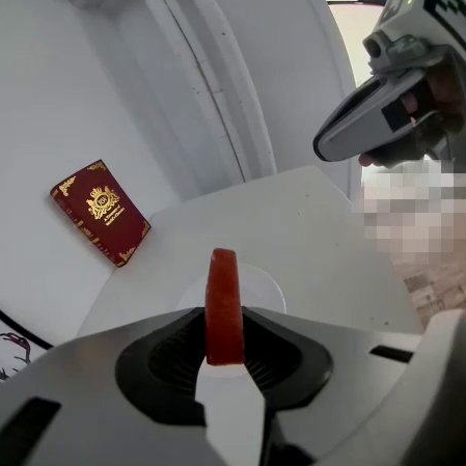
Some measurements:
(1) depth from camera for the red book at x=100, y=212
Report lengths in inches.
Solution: Approximately 14.4 in
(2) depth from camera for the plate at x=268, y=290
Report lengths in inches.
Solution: Approximately 7.5 in
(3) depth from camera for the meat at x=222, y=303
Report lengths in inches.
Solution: Approximately 3.4 in
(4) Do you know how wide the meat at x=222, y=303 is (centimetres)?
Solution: Approximately 2.0 cm
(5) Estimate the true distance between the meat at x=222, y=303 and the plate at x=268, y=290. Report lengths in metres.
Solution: Approximately 0.127 m
